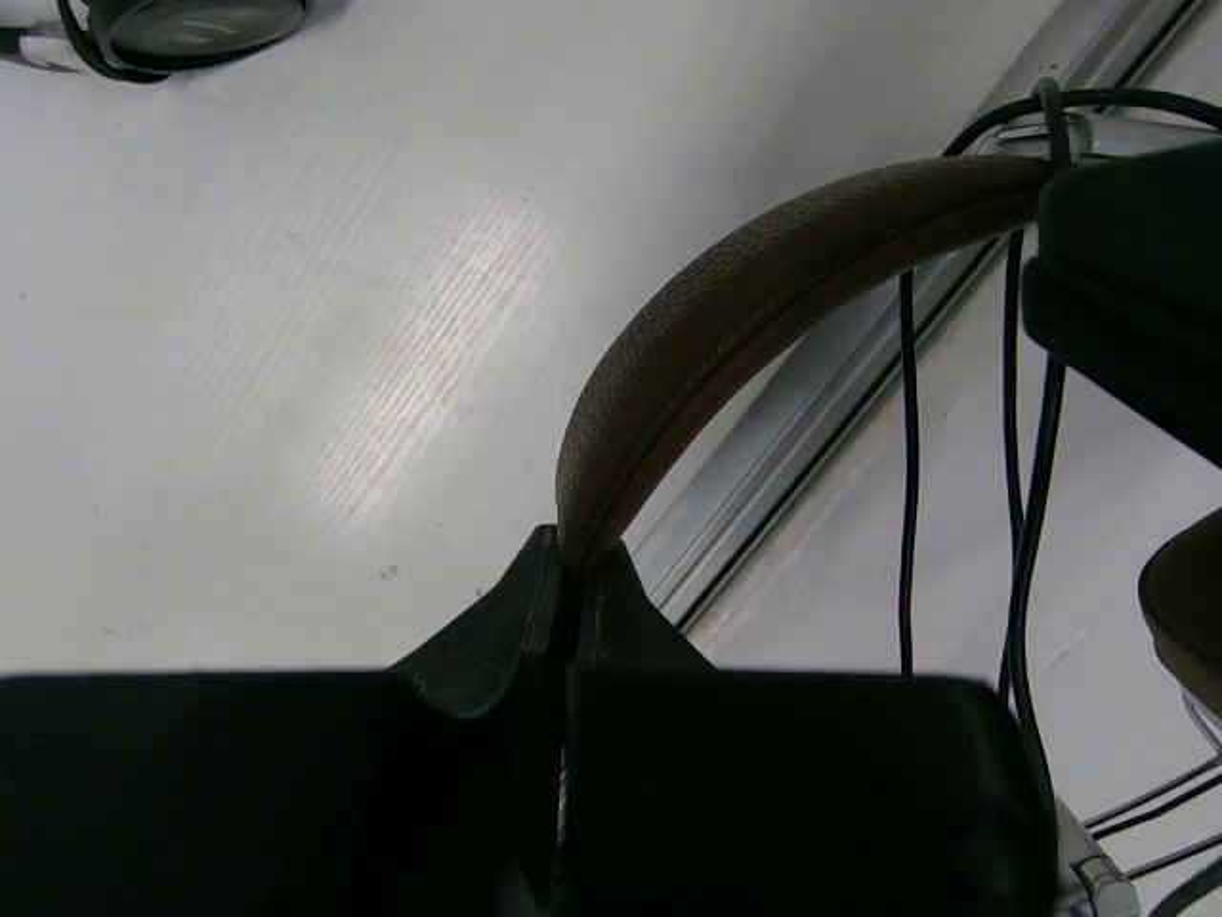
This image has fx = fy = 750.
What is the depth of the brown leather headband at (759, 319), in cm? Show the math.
Actual size ≈ 8.1 cm
Opposite edges: (556, 479), (966, 157)
Apparent size = √((966 − 556)² + (479 − 157)²) = 521 px
Distance = focal length × actual size / apparent size = 750 × 8.1 / 521 = 11.7 cm
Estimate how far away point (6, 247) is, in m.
0.286
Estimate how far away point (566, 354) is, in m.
0.302
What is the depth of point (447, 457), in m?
0.314
